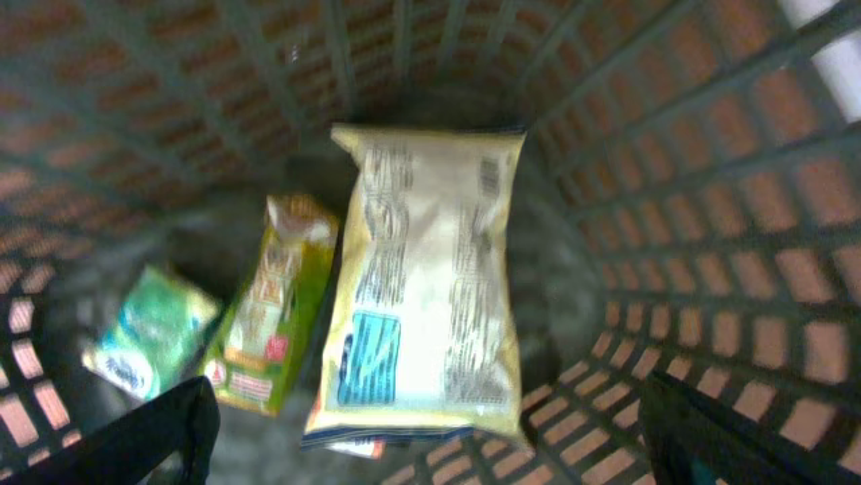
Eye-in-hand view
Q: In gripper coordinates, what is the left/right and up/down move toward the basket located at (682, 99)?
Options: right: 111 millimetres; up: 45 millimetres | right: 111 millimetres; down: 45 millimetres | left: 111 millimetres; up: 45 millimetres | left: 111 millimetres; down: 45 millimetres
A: right: 111 millimetres; up: 45 millimetres
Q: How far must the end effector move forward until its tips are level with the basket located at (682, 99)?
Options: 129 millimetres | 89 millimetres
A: 129 millimetres
